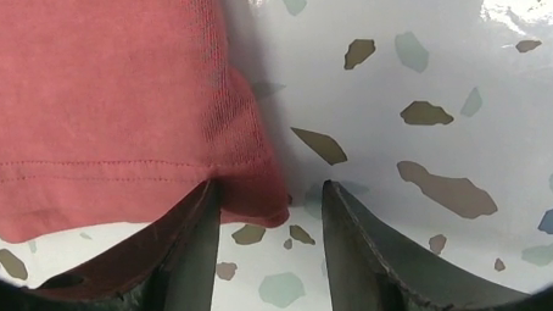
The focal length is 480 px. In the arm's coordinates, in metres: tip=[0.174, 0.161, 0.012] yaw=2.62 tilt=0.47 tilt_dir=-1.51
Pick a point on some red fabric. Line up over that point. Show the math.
Red fabric: pixel (60, 90)
Where the gripper would land: (269, 191)
Offset right in the image ~ -0.067 m
Offset up in the image ~ 0.028 m
Image right, in the arm's axes = (cos(yaw), sin(yaw)) = (cos(2.62), sin(2.62)) = (-0.867, 0.498)
Image up, in the arm's axes = (-sin(yaw), cos(yaw)) = (-0.498, -0.867)
Move = offset right * image right + offset up * image up = -0.067 * (-0.867, 0.498) + 0.028 * (-0.498, -0.867) = (0.044, -0.058) m
New position = tip + move = (0.174, 0.161) + (0.044, -0.058) = (0.218, 0.103) m
Length of the move = sqrt(0.044**2 + (-0.058)**2) = 0.073 m
Already lined up (within 0.02 m)? 0.073 >= 0.02, so no
